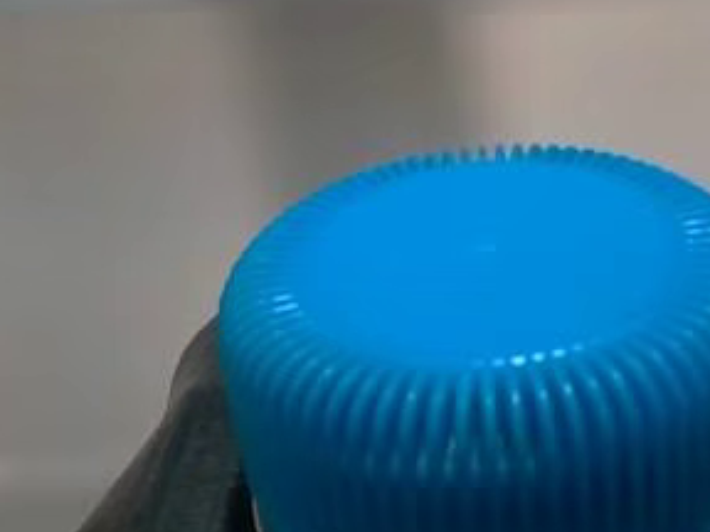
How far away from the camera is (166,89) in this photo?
284mm

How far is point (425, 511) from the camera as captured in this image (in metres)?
0.054

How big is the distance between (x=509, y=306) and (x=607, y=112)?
242mm

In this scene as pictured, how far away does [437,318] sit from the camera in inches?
2.30

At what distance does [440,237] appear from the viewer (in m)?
0.065

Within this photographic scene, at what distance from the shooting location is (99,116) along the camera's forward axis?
0.951 feet

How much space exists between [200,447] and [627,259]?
0.032 m

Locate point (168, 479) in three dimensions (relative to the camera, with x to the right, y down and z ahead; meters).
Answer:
(-0.013, 0.015, 0.069)

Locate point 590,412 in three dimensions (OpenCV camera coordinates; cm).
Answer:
(1.3, 0.8, 5.3)

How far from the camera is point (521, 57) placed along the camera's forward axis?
10.92 inches

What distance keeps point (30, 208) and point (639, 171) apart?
0.265 m

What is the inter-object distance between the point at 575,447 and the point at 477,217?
19 mm

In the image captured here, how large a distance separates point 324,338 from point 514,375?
1.2 cm

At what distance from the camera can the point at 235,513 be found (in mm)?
66

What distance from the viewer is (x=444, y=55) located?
277 mm

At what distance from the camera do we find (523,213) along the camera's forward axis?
67 millimetres

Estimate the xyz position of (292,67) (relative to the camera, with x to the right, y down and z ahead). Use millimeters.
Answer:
(-17, -55, 279)
